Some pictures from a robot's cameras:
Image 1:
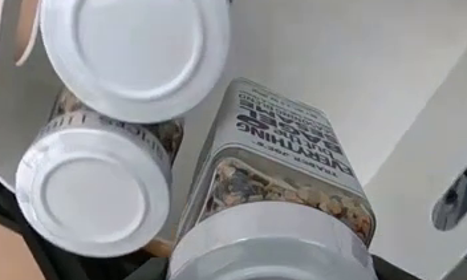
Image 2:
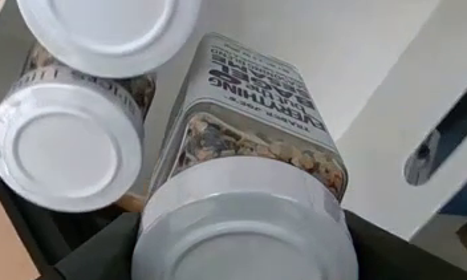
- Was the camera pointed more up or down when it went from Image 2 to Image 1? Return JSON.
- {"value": "up"}
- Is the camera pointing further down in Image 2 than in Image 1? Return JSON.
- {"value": "yes"}
